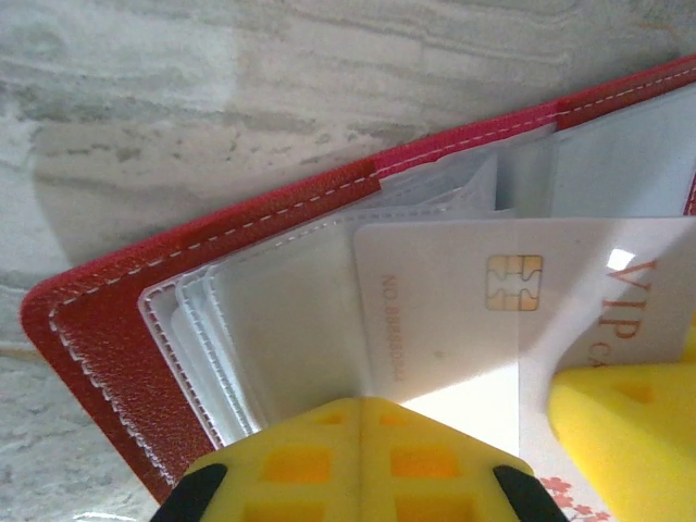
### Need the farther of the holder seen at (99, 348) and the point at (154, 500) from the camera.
The point at (154, 500) is deeper.

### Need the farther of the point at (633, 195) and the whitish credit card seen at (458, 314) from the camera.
The point at (633, 195) is deeper.

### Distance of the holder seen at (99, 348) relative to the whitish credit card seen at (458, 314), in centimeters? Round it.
Approximately 6 cm.

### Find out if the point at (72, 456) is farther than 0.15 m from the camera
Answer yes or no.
no

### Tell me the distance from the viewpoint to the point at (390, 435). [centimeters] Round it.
7 cm from the camera.

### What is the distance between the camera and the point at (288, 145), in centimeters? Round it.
Approximately 7 cm.

